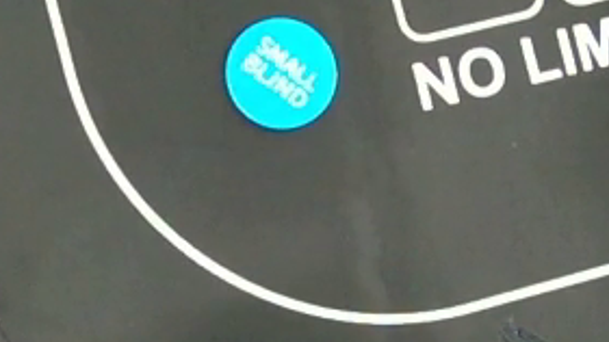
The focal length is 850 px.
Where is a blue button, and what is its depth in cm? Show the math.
Location: (282, 63)
Endpoints: (226, 73), (337, 73)
Span in the image = 337 − 226 = 111 px
True span ≈ 5.0 cm
Depth = focal length × true span / span in the image = 850 × 5.0 / 111 = 38.3 cm
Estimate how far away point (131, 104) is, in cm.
37.9
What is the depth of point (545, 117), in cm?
39.9
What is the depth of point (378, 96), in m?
0.390
